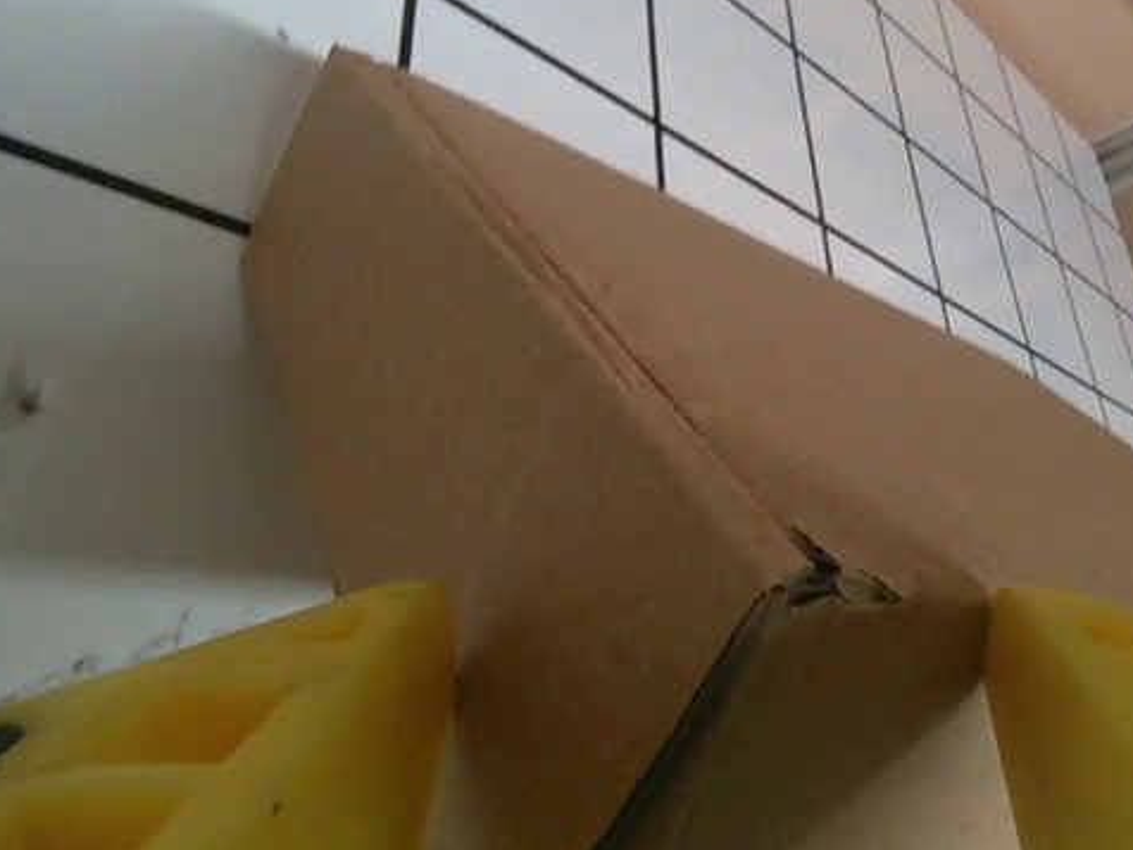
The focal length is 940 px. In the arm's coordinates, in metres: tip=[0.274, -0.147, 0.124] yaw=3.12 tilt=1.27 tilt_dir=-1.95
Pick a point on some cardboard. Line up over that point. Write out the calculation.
Cardboard: pixel (720, 503)
Where the gripper would land: (721, 631)
Offset right in the picture ≈ -0.013 m
Offset up in the picture ≈ 0.007 m
Picture right, in the arm's axes = (cos(yaw), sin(yaw)) = (cos(3.12), sin(3.12)) = (-1.000, 0.022)
Picture up, in the arm's axes = (-sin(yaw), cos(yaw)) = (-0.022, -1.000)
Move = offset right * picture right + offset up * picture up = -0.013 * (-1.000, 0.022) + 0.007 * (-0.022, -1.000) = (0.013, -0.007) m
New position = tip + move = (0.274, -0.147) + (0.013, -0.007) = (0.287, -0.154) m
Length of the move = sqrt(0.013^2 + (-0.007)^2) = 0.015 m
Lined up to begin with (within 0.02 m)? 0.015 < 0.02, so yes
